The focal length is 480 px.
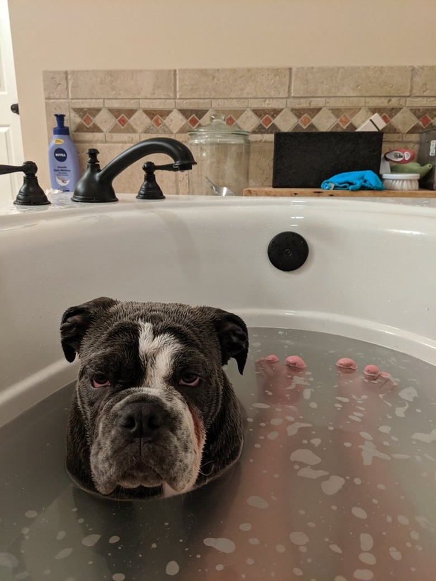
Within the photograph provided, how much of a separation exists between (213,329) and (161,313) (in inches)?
3.2

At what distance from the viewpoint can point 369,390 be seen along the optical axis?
3.08ft

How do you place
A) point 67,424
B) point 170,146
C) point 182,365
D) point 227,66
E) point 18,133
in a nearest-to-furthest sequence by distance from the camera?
point 182,365 < point 67,424 < point 170,146 < point 227,66 < point 18,133

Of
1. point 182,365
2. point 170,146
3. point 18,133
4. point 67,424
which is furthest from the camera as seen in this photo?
point 18,133

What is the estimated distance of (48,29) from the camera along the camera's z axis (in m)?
1.58

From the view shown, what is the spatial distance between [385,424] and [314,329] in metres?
0.37

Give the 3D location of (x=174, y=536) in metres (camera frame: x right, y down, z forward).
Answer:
(-0.05, 0.30, 0.59)

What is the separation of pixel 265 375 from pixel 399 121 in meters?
1.00

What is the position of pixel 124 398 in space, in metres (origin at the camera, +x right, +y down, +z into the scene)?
(-0.10, 0.12, 0.54)

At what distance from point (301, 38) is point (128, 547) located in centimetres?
148

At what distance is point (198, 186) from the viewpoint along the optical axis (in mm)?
1558

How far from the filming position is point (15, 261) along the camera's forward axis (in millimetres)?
809

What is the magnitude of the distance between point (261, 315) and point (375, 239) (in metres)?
0.32

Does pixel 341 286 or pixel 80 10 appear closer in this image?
pixel 341 286

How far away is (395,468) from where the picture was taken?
0.72m

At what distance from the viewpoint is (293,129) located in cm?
155

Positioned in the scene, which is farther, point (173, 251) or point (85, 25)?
point (85, 25)

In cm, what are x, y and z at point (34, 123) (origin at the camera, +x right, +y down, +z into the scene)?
(-64, -59, 167)

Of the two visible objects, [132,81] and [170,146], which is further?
[132,81]

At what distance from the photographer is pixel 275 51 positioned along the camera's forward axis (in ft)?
4.94

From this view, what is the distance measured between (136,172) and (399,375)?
108 cm

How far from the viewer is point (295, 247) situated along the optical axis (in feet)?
3.72

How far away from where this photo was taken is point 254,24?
1.49 metres
